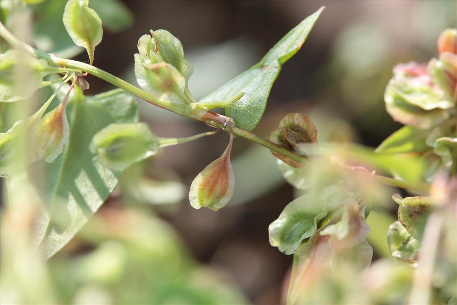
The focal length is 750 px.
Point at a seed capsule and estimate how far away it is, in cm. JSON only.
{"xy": [214, 183], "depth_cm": 10.4}
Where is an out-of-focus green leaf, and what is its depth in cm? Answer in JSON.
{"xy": [80, 168], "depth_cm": 11.9}
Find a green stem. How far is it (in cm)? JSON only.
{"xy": [183, 139], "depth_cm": 10.5}
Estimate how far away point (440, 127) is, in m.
0.127
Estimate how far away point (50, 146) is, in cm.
10.2
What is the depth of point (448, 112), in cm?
12.6
